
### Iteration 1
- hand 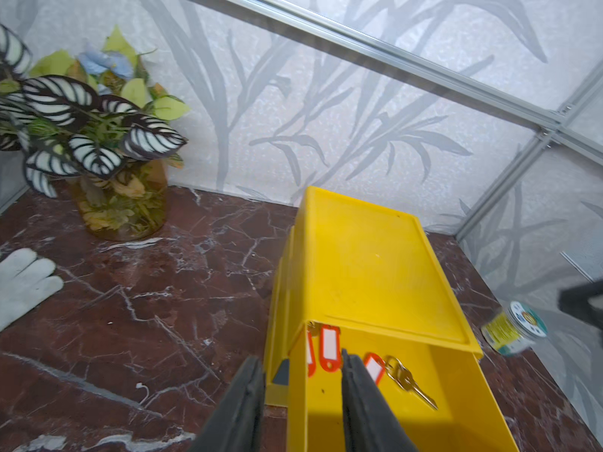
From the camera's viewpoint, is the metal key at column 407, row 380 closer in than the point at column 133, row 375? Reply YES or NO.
YES
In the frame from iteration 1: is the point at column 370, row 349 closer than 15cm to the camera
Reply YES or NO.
NO
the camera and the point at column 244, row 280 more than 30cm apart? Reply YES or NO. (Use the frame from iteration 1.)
YES

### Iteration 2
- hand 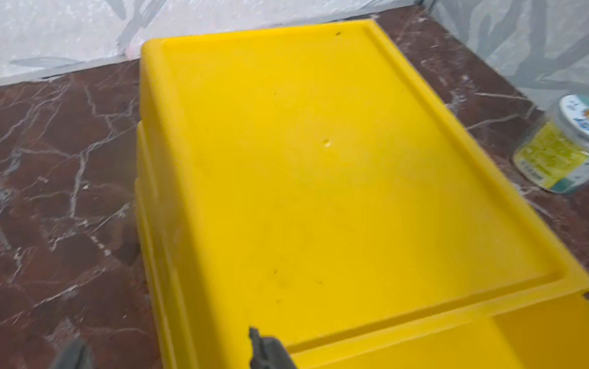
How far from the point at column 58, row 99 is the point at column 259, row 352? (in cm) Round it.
~50cm
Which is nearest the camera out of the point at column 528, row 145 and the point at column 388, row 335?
the point at column 388, row 335
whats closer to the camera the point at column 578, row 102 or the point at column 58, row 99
the point at column 58, row 99

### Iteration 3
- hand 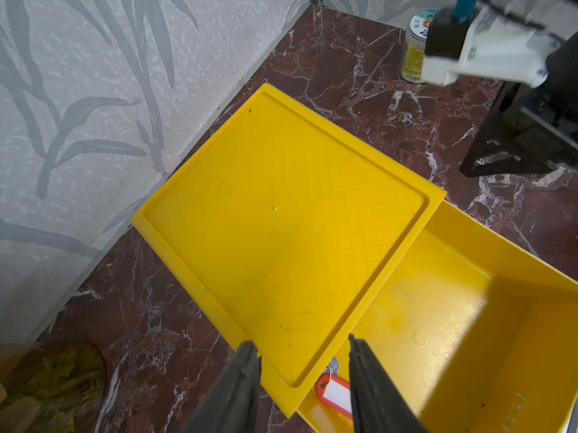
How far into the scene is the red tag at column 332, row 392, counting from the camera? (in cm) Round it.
~21cm
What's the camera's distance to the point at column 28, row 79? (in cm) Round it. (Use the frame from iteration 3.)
~34cm
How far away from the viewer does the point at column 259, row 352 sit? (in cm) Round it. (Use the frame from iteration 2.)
~9cm
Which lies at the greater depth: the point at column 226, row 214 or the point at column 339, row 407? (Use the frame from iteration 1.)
the point at column 226, row 214
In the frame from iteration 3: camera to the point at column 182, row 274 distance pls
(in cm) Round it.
~20cm
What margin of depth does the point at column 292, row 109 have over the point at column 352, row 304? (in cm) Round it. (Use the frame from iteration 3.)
~7cm
